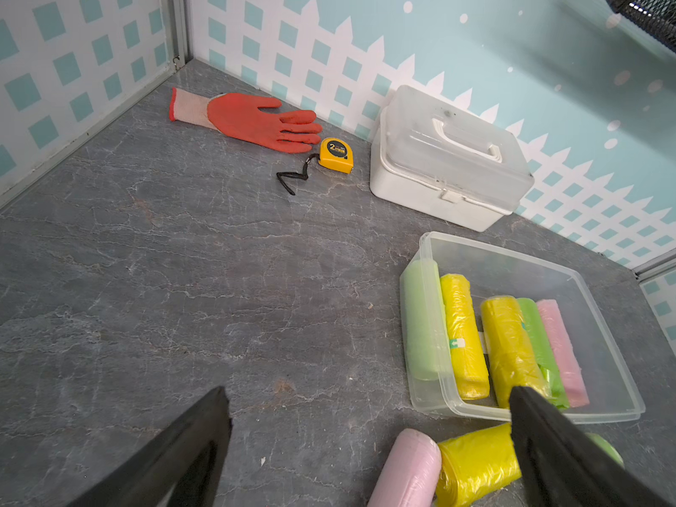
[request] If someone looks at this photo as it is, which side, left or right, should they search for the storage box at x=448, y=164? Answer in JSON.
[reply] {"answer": "right"}
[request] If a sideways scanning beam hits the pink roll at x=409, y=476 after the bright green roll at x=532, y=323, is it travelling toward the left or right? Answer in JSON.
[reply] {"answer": "left"}
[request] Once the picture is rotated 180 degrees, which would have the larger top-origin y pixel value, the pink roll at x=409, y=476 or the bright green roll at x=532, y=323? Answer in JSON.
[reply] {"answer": "the bright green roll"}
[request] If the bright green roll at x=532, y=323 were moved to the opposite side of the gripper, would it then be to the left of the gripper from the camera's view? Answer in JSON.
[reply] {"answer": "yes"}
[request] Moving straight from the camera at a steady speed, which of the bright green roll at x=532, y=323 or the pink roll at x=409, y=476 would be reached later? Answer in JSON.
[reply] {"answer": "the bright green roll"}
